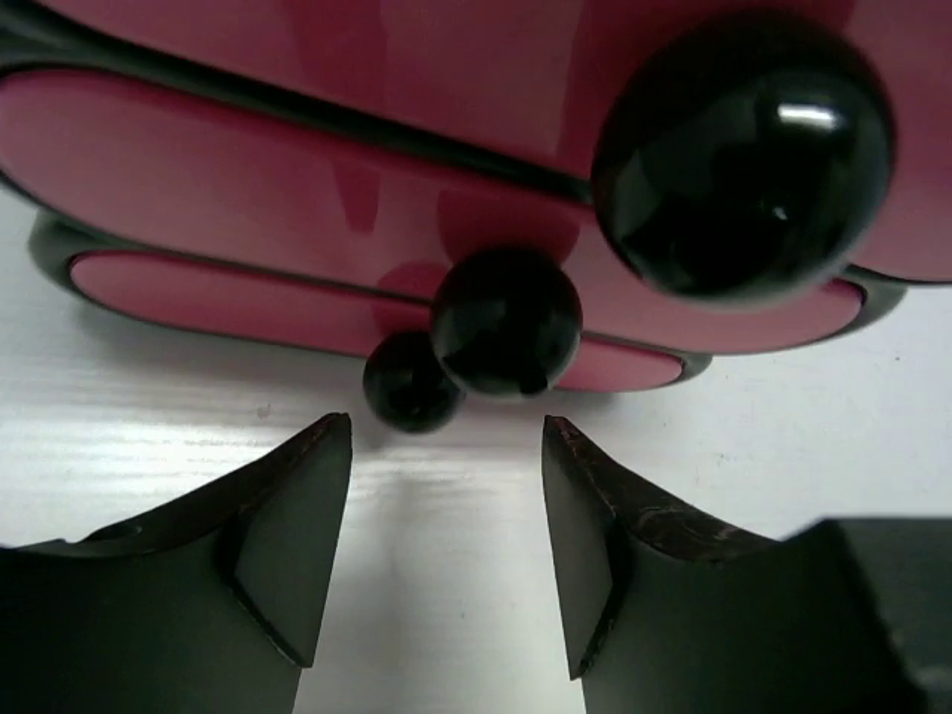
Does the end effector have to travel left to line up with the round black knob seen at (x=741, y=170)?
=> no
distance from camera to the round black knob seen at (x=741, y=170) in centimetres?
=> approximately 5.8 centimeters
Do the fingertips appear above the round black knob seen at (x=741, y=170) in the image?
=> no
